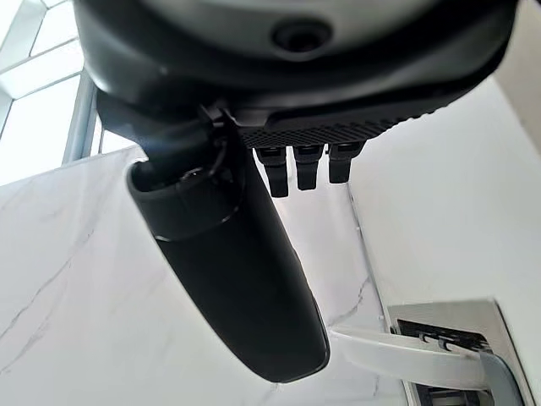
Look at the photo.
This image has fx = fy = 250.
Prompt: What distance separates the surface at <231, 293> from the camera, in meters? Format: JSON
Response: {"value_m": 0.067}

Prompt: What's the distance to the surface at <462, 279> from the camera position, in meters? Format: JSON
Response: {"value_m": 0.194}

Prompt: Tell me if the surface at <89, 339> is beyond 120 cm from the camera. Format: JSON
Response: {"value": false}

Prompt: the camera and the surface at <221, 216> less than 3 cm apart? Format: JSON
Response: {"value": false}

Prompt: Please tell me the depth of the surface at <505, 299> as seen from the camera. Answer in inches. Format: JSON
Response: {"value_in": 5.9}

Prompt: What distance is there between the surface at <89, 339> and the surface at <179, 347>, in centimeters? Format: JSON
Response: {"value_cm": 27.3}

